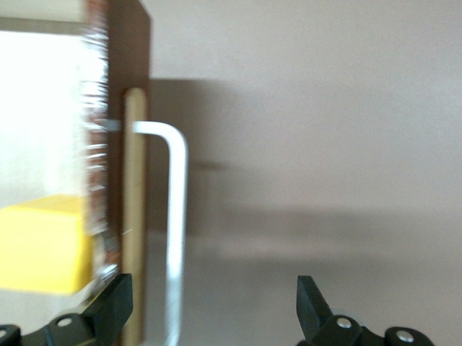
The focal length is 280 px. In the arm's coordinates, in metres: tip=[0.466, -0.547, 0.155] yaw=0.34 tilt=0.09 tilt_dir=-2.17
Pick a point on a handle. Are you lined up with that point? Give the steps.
Handle: pixel (172, 136)
Spot straight below the gripper: (234, 209)
Offset right in the image ~ -0.029 m
Offset up in the image ~ 0.084 m
Image right, in the arm's axes = (cos(yaw), sin(yaw)) = (cos(0.34), sin(0.34)) = (0.943, 0.333)
Image up, in the arm's axes = (-sin(yaw), cos(yaw)) = (-0.333, 0.943)
Move = offset right * image right + offset up * image up = -0.029 * (0.943, 0.333) + 0.084 * (-0.333, 0.943) = (-0.055, 0.070) m
New position = tip + move = (0.466, -0.547) + (-0.055, 0.070) = (0.411, -0.477) m
Distance to move = sqrt((-0.055)**2 + 0.070**2) = 0.089 m
Lined up (within 0.02 m)? 0.089 >= 0.02, so no
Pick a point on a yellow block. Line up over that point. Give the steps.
Yellow block: pixel (45, 245)
Spot straight below the gripper: (234, 209)
Offset right in the image ~ -0.102 m
Offset up in the image ~ 0.021 m, after correcting for the viewing angle (in raw pixels, the point is below the landing spot)
Image right, in the arm's axes = (cos(yaw), sin(yaw)) = (cos(0.34), sin(0.34)) = (0.943, 0.333)
Image up, in the arm's axes = (-sin(yaw), cos(yaw)) = (-0.333, 0.943)
Move = offset right * image right + offset up * image up = -0.102 * (0.943, 0.333) + 0.021 * (-0.333, 0.943) = (-0.103, -0.014) m
New position = tip + move = (0.466, -0.547) + (-0.103, -0.014) = (0.363, -0.561) m
Distance to move = sqrt((-0.103)**2 + (-0.014)**2) = 0.104 m
Lined up before the move (within 0.02 m)? 0.104 >= 0.02, so no
